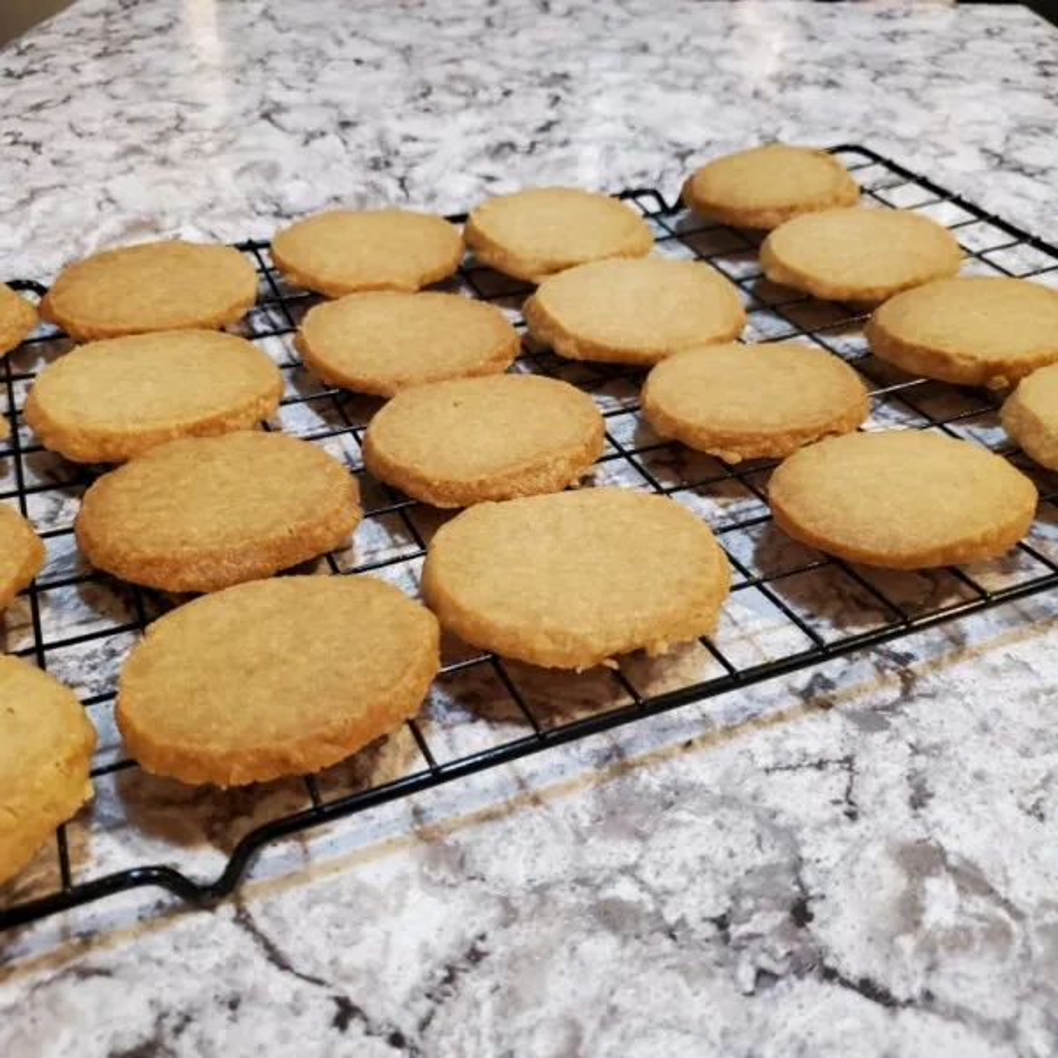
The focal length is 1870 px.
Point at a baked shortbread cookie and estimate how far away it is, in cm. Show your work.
Pixel: (274, 679)
Edges: (119, 722), (436, 633)
Size in the image = sqrt((436 - 119)**2 + (722 - 633)**2) = 329 px
True size ~ 6.3 cm
Distance = focal length * true size / size in the image = 1870 * 6.3 / 329 = 35.8 cm
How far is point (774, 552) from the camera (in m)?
0.423
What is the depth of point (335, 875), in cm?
34.1
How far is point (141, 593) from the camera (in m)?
0.405
